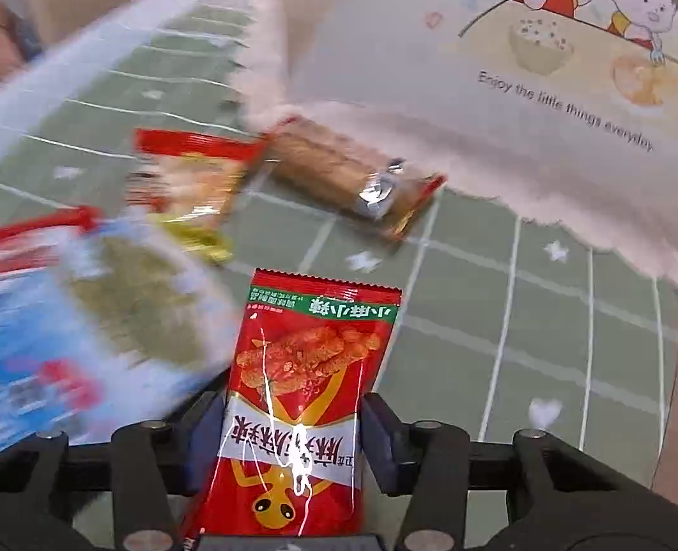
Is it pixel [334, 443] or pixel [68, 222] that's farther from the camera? pixel [68, 222]
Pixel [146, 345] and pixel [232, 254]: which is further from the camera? pixel [232, 254]
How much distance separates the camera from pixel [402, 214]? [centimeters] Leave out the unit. 23.0
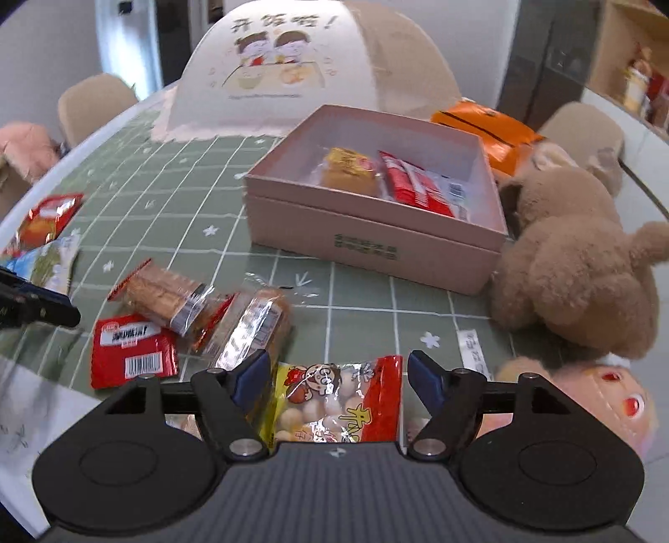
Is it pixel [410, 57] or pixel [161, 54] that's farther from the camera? pixel [161, 54]
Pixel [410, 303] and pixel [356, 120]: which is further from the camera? pixel [356, 120]
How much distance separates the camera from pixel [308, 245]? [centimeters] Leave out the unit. 23.7
